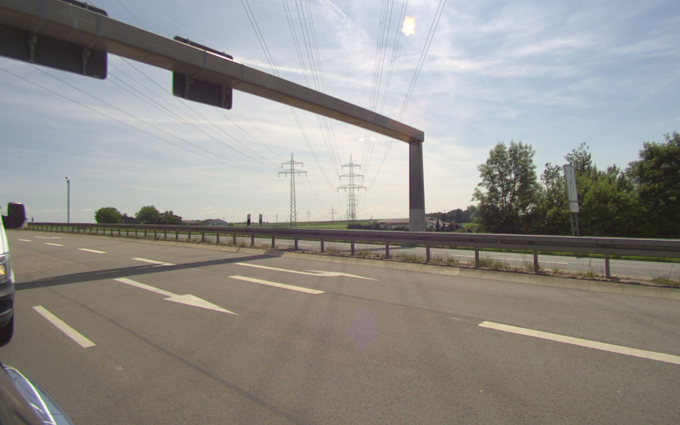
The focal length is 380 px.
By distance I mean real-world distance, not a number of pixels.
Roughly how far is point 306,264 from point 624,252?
744cm

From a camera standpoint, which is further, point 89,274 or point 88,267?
point 88,267

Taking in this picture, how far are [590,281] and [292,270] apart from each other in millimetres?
6554

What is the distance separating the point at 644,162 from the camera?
3229 cm

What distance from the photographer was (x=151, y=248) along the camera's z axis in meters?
17.9

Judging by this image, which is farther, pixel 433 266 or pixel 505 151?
pixel 505 151

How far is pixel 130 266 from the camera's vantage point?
1111 cm

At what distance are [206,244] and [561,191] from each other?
31767mm

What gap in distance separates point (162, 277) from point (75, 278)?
196 centimetres

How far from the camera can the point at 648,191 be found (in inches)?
1205

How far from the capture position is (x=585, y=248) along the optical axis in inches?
292

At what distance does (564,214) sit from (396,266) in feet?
92.3

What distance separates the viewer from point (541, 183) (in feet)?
131

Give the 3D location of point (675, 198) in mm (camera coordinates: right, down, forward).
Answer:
(25596, -1039, 28889)

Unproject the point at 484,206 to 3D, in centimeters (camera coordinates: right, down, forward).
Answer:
(1399, -59, 3685)

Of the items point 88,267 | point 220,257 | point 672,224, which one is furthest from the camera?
point 672,224

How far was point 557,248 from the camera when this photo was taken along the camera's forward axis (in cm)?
775

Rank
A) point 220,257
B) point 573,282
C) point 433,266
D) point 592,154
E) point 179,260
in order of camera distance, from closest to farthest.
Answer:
point 573,282 → point 433,266 → point 179,260 → point 220,257 → point 592,154

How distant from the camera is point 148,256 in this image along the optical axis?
557 inches

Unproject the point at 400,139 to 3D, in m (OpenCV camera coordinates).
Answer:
(3.48, -4.07, 21.88)

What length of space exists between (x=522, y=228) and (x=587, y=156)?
10761 millimetres

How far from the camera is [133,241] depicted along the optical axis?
69.8ft

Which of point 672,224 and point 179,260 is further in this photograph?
point 672,224
